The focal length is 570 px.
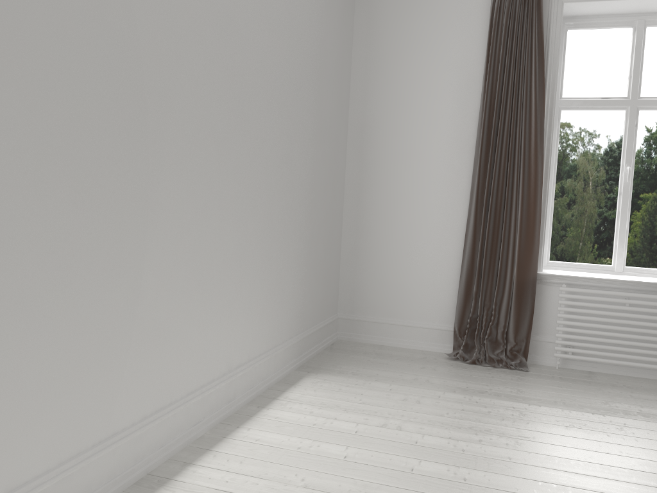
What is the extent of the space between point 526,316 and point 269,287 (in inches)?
76.7

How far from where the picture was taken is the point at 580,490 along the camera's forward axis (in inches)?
88.3

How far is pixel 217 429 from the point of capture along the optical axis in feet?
8.67

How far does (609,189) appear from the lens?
432 centimetres

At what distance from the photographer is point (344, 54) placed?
4.31 meters

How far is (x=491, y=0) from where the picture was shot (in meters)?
4.11

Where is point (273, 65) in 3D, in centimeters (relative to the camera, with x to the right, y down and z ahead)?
(-30, -98, 308)

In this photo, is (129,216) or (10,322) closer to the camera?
(10,322)

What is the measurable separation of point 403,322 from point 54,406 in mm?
3096

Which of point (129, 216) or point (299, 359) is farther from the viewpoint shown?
point (299, 359)

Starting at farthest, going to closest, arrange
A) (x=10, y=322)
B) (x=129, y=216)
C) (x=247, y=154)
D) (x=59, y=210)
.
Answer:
(x=247, y=154), (x=129, y=216), (x=59, y=210), (x=10, y=322)

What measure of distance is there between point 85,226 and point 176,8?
3.11 feet

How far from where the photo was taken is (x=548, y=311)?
13.6 ft

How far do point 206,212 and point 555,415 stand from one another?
7.05 ft

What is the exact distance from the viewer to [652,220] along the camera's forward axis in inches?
167

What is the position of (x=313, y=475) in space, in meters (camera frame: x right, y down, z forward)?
(-0.06, 0.90, 2.24)

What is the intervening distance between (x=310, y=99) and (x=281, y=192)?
2.41ft

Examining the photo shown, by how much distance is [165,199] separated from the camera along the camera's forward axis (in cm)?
221

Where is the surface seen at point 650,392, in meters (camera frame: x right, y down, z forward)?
(2.05, 0.93, 3.62)

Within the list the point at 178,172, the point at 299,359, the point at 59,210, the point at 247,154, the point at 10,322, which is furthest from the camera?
the point at 299,359

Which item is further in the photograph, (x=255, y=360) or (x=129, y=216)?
(x=255, y=360)

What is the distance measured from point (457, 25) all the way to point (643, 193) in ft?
6.15

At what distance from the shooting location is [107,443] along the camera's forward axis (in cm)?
196
